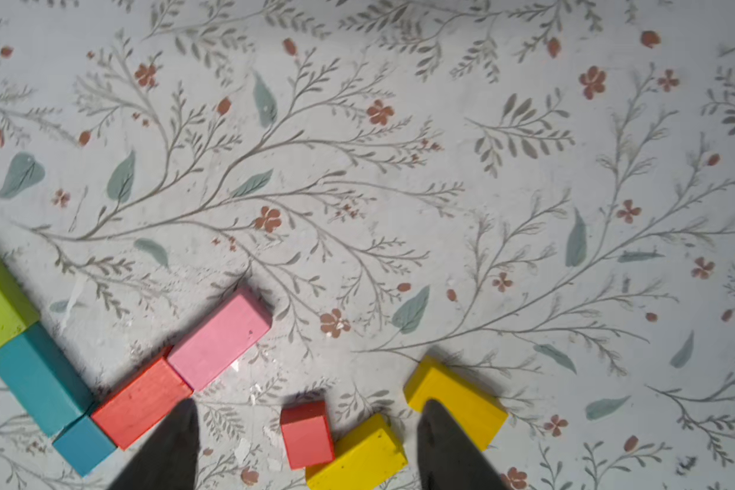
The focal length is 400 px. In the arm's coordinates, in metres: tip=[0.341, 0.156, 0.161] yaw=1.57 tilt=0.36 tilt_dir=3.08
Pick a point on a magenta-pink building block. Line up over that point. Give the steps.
Magenta-pink building block: at (238, 323)
Going straight down, the gripper lands at: (310, 253)
Gap right in the picture: about -0.043 m
Gap up in the picture: about -0.037 m
Picture right, in the arm's axes = (cos(yaw), sin(yaw)) = (cos(1.57), sin(1.57)) = (0.001, 1.000)
Picture up, in the arm's axes = (-sin(yaw), cos(yaw)) = (-1.000, 0.001)
Move = gap right * picture right + gap up * picture up = -0.043 * (0.001, 1.000) + (-0.037) * (-1.000, 0.001) = (0.037, -0.043) m
New position = tip + move = (0.341, 0.156) + (0.037, -0.043) = (0.378, 0.113) m
Distance to move = sqrt(0.037^2 + (-0.043)^2) = 0.057 m
Lined up before moving (within 0.02 m)? 0.057 >= 0.02, so no
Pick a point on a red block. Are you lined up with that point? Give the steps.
Red block: at (305, 427)
Going straight down, the gripper lands at: (310, 253)
Gap right in the picture: about -0.003 m
Gap up in the picture: about -0.102 m
Picture right, in the arm's axes = (cos(yaw), sin(yaw)) = (cos(1.57), sin(1.57)) = (0.001, 1.000)
Picture up, in the arm's axes = (-sin(yaw), cos(yaw)) = (-1.000, 0.001)
Move = gap right * picture right + gap up * picture up = -0.003 * (0.001, 1.000) + (-0.102) * (-1.000, 0.001) = (0.102, -0.003) m
New position = tip + move = (0.341, 0.156) + (0.102, -0.003) = (0.443, 0.153) m
Distance to move = sqrt(0.102^2 + (-0.003)^2) = 0.102 m
Lined up (within 0.02 m)? 0.102 >= 0.02, so no
